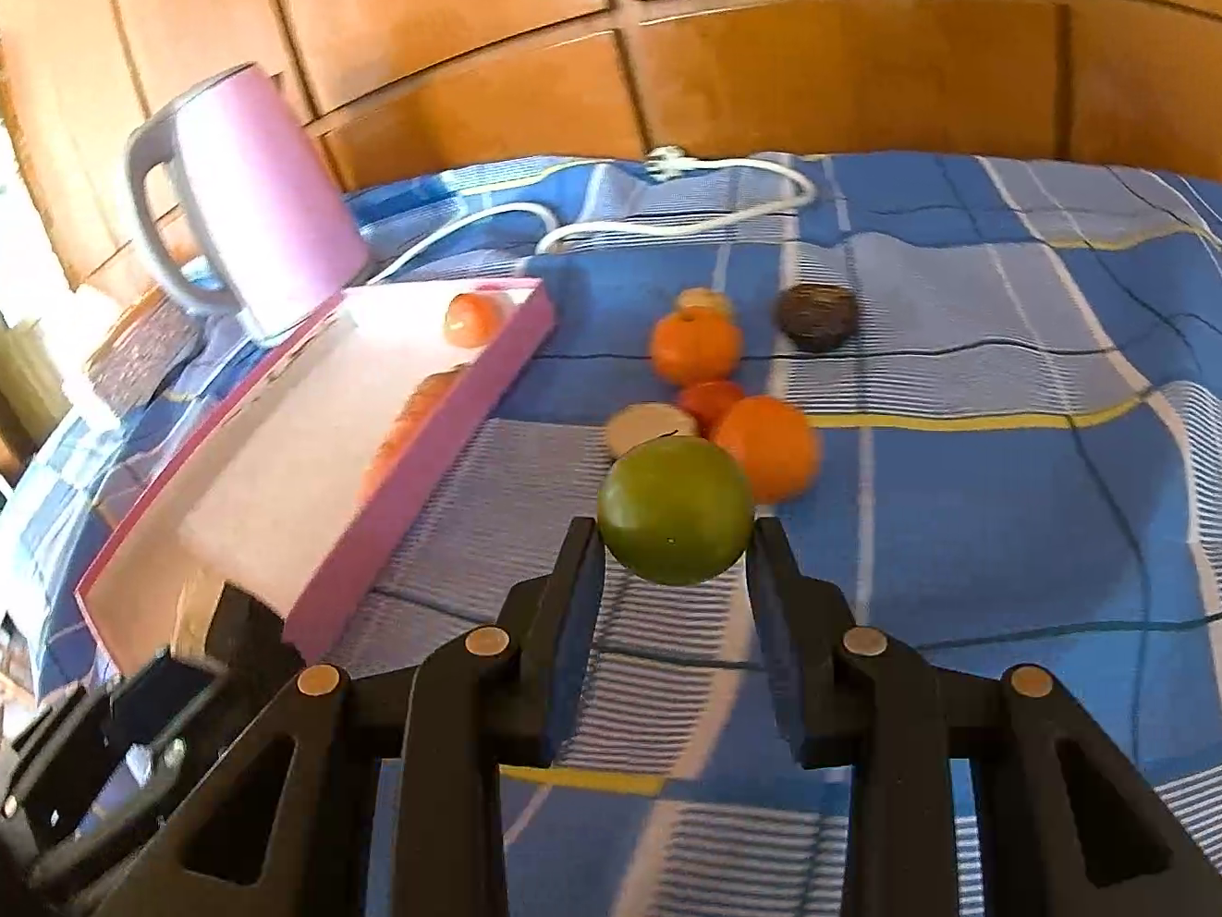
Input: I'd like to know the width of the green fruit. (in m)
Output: 0.032 m
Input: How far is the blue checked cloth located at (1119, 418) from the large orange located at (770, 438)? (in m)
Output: 0.158 m
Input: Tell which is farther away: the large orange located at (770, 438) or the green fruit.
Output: The large orange
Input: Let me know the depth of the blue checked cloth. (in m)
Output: 0.188 m
